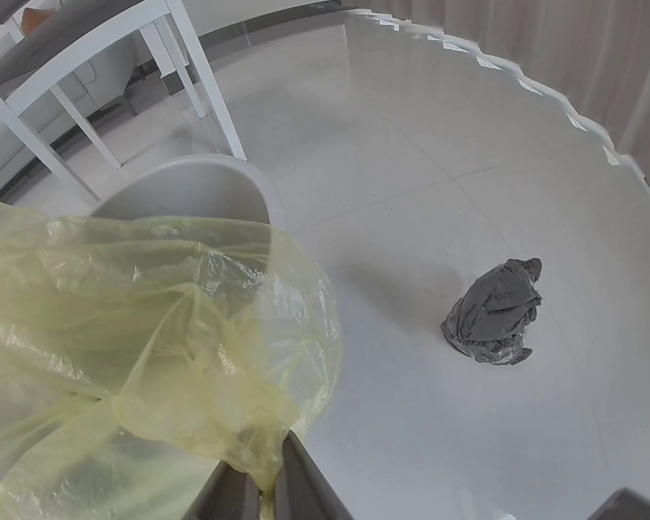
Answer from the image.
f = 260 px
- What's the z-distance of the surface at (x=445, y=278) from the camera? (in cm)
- Approximately 39.6 centimetres.
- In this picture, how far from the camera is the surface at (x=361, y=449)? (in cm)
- Approximately 27.4 centimetres.
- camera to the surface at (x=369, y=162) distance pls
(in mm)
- Approximately 546 millimetres.
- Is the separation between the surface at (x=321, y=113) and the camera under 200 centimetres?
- Yes.
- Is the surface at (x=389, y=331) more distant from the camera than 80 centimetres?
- No.
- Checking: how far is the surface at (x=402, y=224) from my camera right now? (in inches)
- Approximately 17.8 inches.
